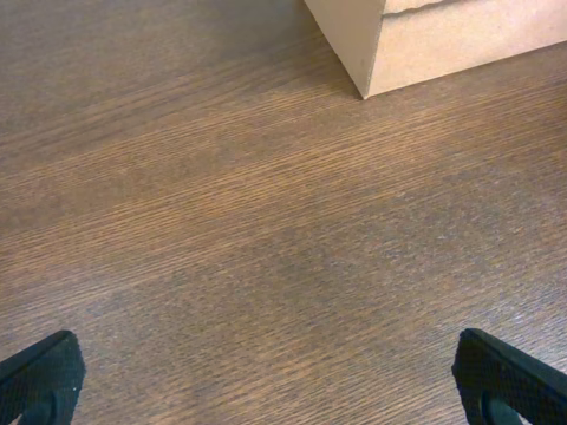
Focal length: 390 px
Query: Camera-to-pixel (2, 150) range? Use millimeters. Reply in plain English.
Result: The depth of pixel (2, 150) is 235 mm.
Query: Camera-to-pixel (530, 352) range? Use millimeters. Reply in plain English.
Result: The depth of pixel (530, 352) is 173 mm.
Query: Camera-to-pixel (262, 309) range? Use millimeters. Reply in plain English.
Result: The depth of pixel (262, 309) is 185 mm.
